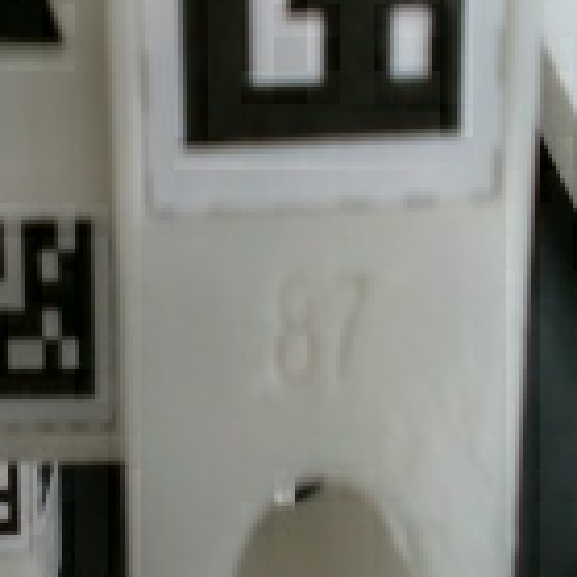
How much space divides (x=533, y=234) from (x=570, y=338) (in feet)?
0.076

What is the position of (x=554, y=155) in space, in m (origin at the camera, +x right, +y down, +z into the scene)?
(0.078, -0.022, 0.200)

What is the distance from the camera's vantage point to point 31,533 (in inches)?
6.74

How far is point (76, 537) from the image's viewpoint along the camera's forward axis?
7.92 inches

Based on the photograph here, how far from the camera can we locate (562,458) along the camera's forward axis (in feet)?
0.709

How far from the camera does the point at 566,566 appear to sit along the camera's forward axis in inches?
8.71

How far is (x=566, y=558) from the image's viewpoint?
0.221 meters

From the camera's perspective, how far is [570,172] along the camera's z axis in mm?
195

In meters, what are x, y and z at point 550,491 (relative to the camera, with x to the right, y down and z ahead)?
(0.084, 0.037, 0.217)

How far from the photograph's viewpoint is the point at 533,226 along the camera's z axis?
20.5cm

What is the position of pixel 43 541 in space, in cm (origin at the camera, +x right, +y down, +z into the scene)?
(-6.8, 4.0, 17.8)

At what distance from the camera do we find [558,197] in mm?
204

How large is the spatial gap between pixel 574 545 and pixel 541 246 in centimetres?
5.9

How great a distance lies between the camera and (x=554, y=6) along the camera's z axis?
0.550 ft
